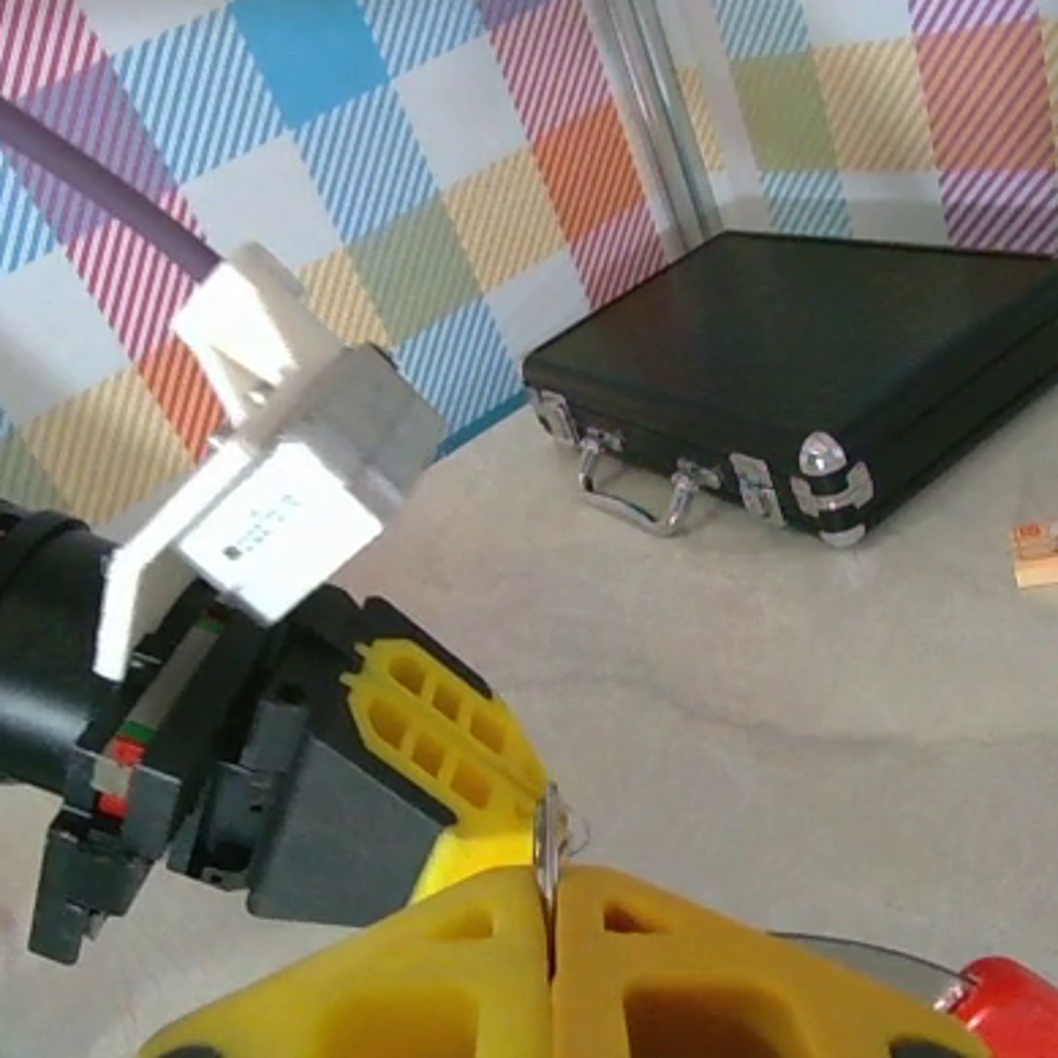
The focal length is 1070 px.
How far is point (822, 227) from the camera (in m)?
0.83
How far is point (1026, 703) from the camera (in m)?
0.42
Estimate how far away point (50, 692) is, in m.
0.22
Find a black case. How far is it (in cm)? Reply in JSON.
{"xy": [798, 376], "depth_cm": 56.0}
